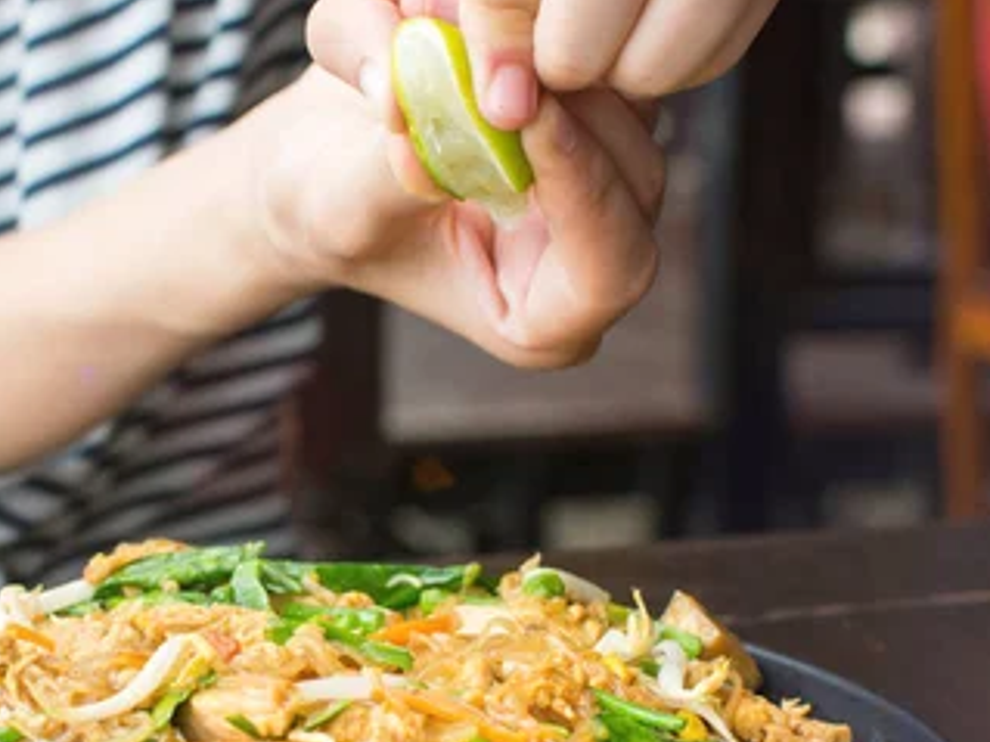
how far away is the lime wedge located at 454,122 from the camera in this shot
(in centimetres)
Somewhere near 67.0 centimetres.
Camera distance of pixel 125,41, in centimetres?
Depth: 93.6 centimetres.
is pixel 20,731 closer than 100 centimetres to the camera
Yes.
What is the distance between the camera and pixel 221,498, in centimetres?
Looks like 99.4 centimetres.
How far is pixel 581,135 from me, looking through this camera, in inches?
About 27.4 inches from the camera.
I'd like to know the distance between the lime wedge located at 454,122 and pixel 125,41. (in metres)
About 0.280 metres.
